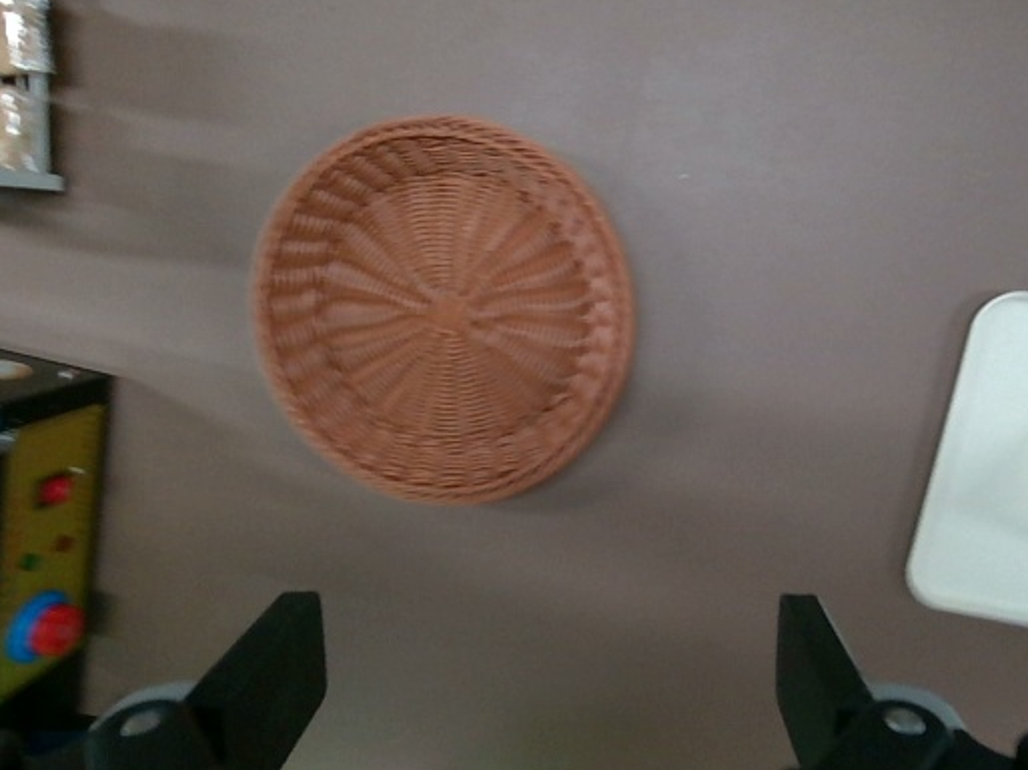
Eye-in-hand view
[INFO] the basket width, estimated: 290 mm
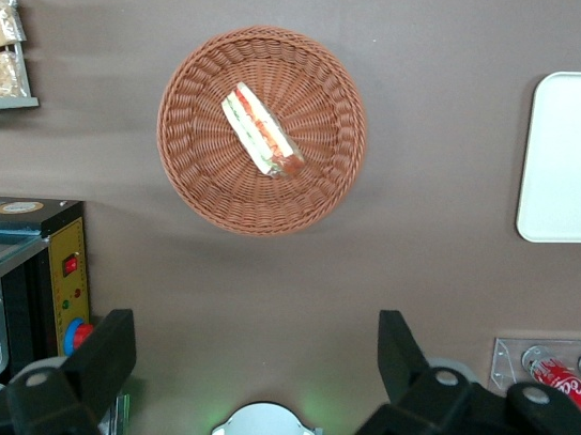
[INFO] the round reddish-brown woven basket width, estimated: 292 mm
